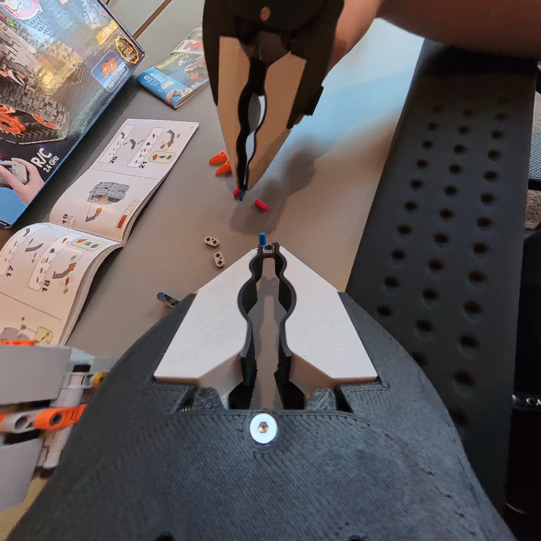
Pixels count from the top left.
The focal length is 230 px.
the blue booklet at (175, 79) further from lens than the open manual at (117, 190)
Yes
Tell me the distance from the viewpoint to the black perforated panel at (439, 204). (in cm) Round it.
About 17 centimetres
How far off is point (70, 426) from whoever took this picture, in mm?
About 114 millimetres
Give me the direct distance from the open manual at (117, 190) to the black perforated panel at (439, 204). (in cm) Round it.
About 32 centimetres
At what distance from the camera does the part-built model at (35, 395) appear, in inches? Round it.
About 4 inches
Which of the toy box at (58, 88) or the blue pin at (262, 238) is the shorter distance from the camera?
The blue pin
